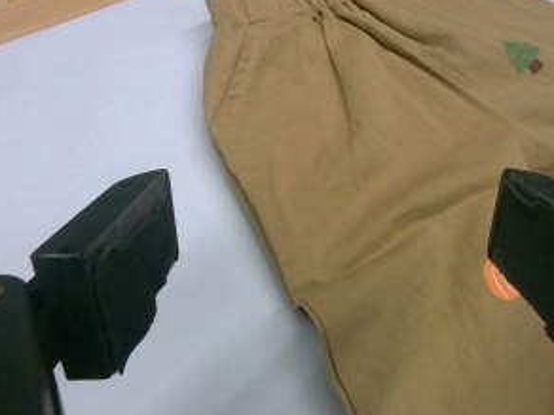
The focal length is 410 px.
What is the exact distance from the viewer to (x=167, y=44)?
0.945 feet

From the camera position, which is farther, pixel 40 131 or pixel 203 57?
pixel 203 57

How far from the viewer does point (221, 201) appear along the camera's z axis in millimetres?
216

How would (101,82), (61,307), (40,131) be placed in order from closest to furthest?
1. (61,307)
2. (40,131)
3. (101,82)

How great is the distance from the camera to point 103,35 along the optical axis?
29.0 cm

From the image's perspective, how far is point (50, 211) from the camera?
208 millimetres

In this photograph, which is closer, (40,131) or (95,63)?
(40,131)

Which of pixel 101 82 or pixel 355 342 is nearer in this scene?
pixel 355 342

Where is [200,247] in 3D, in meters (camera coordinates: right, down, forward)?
(-0.036, 0.019, 0.200)

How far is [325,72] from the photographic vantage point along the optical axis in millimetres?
278

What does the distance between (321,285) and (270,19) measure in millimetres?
213

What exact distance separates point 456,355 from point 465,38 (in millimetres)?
232

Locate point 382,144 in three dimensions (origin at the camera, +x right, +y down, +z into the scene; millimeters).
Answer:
(63, -37, 243)

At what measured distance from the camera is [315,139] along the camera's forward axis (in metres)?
0.244

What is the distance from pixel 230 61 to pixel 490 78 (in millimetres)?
183

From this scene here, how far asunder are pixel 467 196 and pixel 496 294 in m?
0.057

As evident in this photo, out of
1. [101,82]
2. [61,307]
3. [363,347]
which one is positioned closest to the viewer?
[61,307]

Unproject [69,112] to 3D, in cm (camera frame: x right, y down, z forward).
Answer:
(-12.0, -5.5, 24.7)

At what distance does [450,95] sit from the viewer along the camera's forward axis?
26.9 centimetres

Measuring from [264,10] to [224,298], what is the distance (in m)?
0.229

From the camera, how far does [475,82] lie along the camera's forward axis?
0.280m

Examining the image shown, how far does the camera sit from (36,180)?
0.218m

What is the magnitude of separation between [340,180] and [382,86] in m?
0.086
